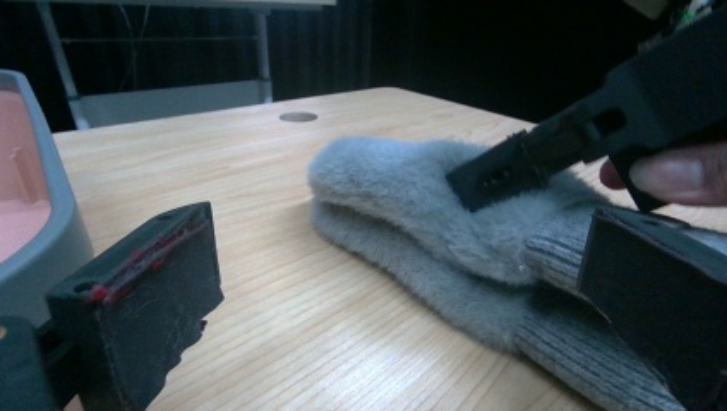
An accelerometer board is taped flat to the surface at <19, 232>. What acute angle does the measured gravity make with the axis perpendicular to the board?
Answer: roughly 1°
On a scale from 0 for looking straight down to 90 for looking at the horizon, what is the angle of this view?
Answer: roughly 61°
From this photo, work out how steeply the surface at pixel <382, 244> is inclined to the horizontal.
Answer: roughly 69°
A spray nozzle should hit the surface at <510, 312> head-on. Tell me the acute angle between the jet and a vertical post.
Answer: roughly 31°
